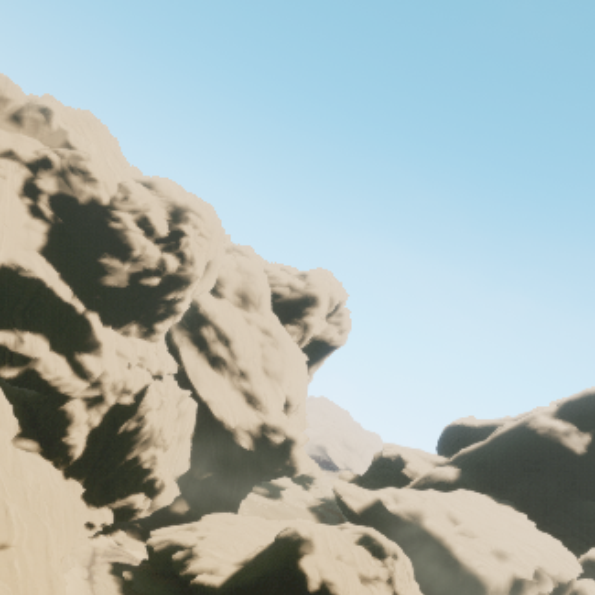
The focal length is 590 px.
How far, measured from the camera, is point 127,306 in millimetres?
63580

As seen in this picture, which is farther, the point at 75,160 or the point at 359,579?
the point at 75,160

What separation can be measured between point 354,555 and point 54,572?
80.7 ft

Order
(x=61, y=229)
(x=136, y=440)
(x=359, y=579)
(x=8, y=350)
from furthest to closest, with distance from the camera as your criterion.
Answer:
(x=61, y=229)
(x=136, y=440)
(x=8, y=350)
(x=359, y=579)

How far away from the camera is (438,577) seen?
71571 mm

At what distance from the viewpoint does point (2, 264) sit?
56.4 metres

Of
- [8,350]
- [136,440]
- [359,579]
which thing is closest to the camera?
[359,579]

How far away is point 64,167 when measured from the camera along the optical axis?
214 ft

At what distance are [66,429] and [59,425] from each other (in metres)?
0.77

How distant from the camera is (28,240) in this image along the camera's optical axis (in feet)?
197

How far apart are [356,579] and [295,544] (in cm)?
572

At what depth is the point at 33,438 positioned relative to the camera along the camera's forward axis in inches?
2101

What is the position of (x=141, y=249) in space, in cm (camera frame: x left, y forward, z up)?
(1597, 6387, 442)

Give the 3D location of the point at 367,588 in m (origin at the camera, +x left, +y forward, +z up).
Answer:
(-5.58, 43.78, -23.38)

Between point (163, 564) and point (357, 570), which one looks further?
point (163, 564)

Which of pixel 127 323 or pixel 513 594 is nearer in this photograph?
pixel 127 323

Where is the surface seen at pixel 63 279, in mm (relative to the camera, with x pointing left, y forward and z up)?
(22299, 59113, 1238)

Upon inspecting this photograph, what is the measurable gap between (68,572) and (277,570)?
17876mm

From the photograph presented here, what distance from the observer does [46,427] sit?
179ft

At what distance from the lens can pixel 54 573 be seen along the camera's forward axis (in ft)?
92.5

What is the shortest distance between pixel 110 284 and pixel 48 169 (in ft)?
44.8

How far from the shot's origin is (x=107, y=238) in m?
63.5

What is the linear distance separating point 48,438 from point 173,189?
1298 inches
